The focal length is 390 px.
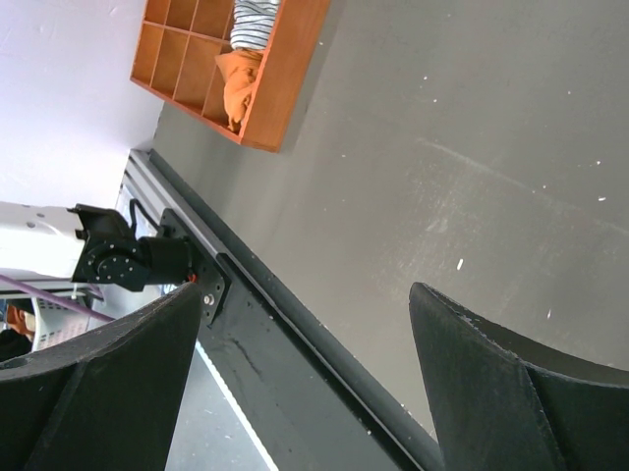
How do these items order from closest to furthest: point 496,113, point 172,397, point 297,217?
point 172,397, point 496,113, point 297,217

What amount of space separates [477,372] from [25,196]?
2.561ft

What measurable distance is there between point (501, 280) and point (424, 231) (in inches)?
2.54

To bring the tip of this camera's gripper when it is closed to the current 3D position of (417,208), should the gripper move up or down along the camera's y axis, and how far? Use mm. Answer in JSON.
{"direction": "up", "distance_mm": 43}

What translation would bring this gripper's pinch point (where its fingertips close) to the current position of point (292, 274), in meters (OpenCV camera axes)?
(-0.018, 0.015, 0.236)

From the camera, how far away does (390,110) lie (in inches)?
12.25

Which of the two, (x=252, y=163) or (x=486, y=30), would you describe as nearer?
(x=486, y=30)

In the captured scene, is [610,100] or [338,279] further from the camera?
[338,279]

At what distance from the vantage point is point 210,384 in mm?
474

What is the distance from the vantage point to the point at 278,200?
1.328 ft

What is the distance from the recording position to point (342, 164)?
0.345m

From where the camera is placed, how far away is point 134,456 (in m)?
0.092

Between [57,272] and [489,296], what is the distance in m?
0.402

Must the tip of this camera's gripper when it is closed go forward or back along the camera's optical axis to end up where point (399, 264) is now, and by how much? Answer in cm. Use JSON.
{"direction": "forward", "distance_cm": 15.1}

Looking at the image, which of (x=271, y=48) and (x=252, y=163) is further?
(x=252, y=163)

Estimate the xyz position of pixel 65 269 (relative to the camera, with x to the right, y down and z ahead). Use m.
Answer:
(-0.256, 0.032, 0.392)

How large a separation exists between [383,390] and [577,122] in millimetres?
230

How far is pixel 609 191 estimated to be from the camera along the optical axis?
0.209 metres

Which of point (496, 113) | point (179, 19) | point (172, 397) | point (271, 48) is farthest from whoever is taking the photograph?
point (179, 19)

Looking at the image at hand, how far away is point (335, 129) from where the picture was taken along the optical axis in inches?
13.88

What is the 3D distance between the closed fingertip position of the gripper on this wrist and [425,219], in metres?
0.165

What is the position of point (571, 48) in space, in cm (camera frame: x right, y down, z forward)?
(15.1, -11.2, 22.4)

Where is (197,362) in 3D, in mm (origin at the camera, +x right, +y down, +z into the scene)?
(-153, 161, 499)

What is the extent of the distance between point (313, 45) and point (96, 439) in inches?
14.57

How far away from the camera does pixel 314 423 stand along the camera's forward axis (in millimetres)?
351

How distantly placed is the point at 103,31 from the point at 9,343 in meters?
0.608

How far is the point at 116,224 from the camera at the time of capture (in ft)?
1.436
